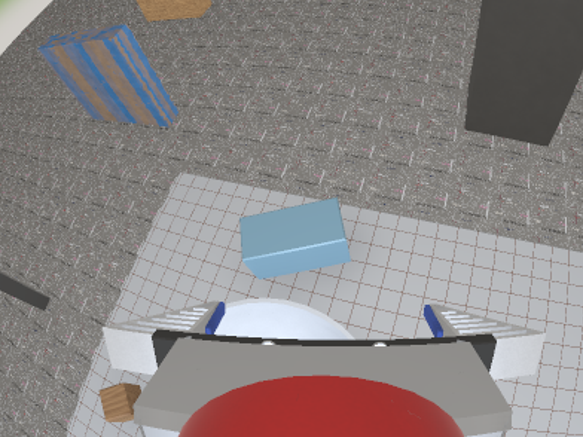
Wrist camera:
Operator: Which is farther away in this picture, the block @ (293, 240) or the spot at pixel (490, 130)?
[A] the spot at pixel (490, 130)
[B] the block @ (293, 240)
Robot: [A]
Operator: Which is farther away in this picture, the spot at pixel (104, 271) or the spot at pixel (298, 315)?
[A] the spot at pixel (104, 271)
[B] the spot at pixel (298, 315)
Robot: [A]
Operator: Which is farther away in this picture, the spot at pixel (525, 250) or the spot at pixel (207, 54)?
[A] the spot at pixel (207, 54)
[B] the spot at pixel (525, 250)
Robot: [A]
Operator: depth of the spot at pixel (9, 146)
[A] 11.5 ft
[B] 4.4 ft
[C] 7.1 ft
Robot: [C]
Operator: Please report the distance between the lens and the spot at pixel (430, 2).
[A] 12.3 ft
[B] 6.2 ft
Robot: [B]
